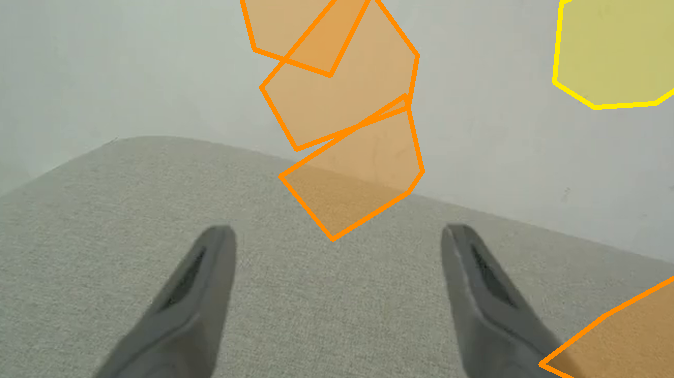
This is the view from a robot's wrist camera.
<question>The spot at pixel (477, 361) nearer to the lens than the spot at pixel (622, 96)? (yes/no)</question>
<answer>Yes</answer>
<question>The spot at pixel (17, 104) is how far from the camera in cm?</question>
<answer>83.2 cm</answer>
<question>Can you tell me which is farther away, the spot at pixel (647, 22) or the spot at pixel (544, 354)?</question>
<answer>The spot at pixel (647, 22)</answer>
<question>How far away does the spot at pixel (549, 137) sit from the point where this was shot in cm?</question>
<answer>64.7 cm</answer>
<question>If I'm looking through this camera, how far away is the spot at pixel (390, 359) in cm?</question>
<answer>29.5 cm</answer>
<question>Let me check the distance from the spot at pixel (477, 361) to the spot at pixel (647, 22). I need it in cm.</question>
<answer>63.3 cm</answer>
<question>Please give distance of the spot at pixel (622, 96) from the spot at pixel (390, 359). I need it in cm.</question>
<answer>49.4 cm</answer>
